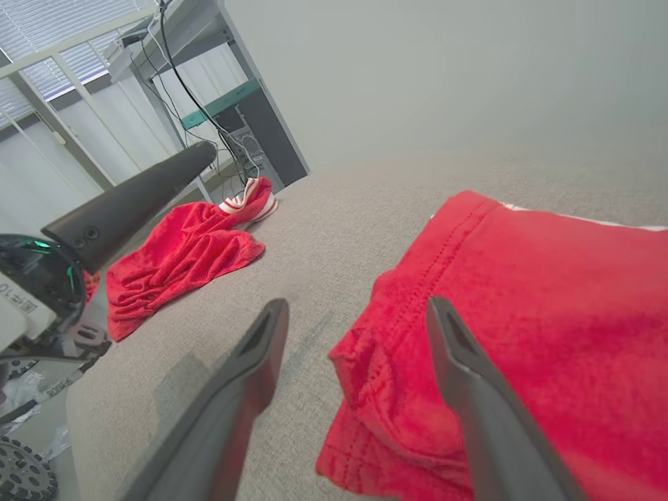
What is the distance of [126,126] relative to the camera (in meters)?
2.261

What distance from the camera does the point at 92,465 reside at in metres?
0.245

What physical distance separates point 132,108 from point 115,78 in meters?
0.929

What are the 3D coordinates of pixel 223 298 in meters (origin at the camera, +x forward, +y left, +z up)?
(0.337, 0.108, -0.047)

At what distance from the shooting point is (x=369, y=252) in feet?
0.899

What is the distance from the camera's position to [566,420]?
8.1 centimetres

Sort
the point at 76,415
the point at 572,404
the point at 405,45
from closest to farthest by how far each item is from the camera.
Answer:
the point at 572,404 → the point at 76,415 → the point at 405,45

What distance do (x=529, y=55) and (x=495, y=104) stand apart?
87 mm

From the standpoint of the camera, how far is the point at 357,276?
25.3 cm

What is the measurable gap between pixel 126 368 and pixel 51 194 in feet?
7.585

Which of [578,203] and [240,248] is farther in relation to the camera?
[240,248]

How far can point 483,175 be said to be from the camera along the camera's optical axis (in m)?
0.303

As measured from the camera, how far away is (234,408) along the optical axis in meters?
0.068

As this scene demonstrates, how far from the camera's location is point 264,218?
480 millimetres

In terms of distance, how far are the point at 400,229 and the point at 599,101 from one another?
43.9 centimetres

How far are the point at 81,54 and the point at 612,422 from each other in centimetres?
281.3

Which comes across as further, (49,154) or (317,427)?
(49,154)

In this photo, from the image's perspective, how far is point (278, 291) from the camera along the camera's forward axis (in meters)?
0.292

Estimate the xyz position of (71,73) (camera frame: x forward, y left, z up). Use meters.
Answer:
(2.083, 1.513, 1.018)

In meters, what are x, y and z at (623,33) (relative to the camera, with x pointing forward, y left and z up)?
(0.430, -0.373, 0.282)

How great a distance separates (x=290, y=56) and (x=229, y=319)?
72.2cm

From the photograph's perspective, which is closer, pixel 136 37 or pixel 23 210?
pixel 136 37

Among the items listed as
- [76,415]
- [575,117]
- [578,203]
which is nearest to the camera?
[578,203]
